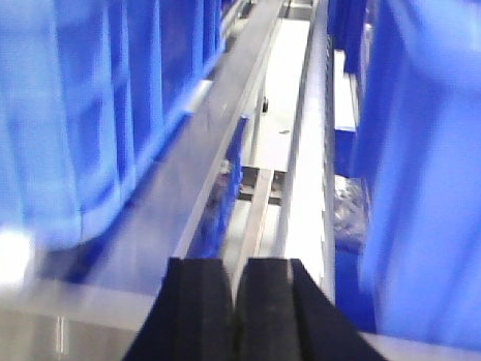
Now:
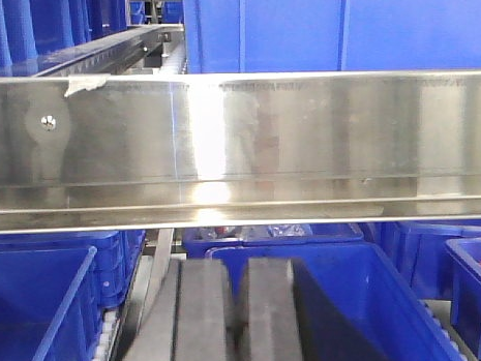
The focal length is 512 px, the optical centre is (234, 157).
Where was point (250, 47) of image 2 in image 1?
[470, 313]
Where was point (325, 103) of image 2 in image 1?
out of view
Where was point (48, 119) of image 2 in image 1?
out of view
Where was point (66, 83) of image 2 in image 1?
hidden
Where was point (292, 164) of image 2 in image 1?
out of view
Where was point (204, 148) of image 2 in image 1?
out of view
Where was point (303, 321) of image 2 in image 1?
on the gripper
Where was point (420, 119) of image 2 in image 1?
out of view
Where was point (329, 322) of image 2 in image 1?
on the gripper
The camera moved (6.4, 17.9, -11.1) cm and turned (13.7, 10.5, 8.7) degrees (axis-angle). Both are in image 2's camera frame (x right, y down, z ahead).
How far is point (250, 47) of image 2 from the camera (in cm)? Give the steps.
Match in image 1: (470, 313)
Lens distortion: small
With the camera's turn undone = (470, 313) rotated by (-13.7, -10.5, -8.7) degrees = (411, 409)
Parallax in y = 409 − 47 = 362 px
Pixels from centre = 409 − 157 = 252 px
Depth = (focal length × move down − pixels from centre × move ahead) / parallax = (512 × 17.9 − 252 × (-11.1)) / 362 = (9164.8 − (-2797.2)) / 362 = 11962 / 362 = 33.0 cm
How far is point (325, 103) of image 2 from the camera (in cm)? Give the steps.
Match in image 1: out of view, so can't triangulate
Estimated depth ≈ 31.9 cm
